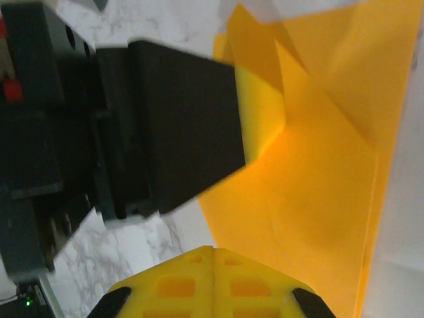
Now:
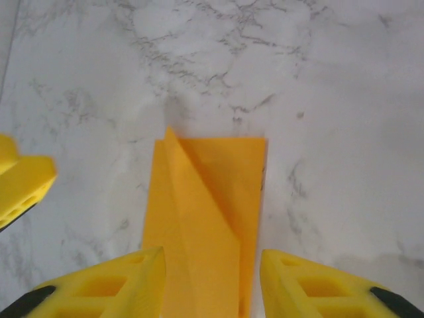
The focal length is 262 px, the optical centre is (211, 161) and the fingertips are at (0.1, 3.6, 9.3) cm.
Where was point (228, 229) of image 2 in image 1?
[358, 135]
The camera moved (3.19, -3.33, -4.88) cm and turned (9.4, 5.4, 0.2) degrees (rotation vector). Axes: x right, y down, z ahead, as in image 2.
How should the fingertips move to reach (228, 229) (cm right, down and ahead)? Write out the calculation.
Match in image 1: (358, 135)
Lens distortion: small
With the camera's turn undone = (358, 135) rotated by (-9.4, -5.4, -0.2) degrees = (327, 178)
Shift in x = 327 - 228 = 99 px
Pixels from centre = 327 - 211 = 116 px
Depth = (focal length * move right - pixels from centre * move ahead) / shift = (262 * 3.19 - 116 * (-4.88)) / 99 = (835.78 - (-566.08)) / 99 = 1401.86 / 99 = 14.2 cm
Right of the camera = (x - centre x) * depth / focal length = (228 - 211) * 14.2 / 262 = 0.9 cm
Down from the camera = (y - centre y) * depth / focal length = (229 - 161) * 14.2 / 262 = 3.7 cm
Offset = (right, down, depth) - fingertips = (0.9, 3.7, 14.2) - (0.1, 3.6, 9.3) = (0.8, 0.1, 4.9) cm
Between the fingers? no
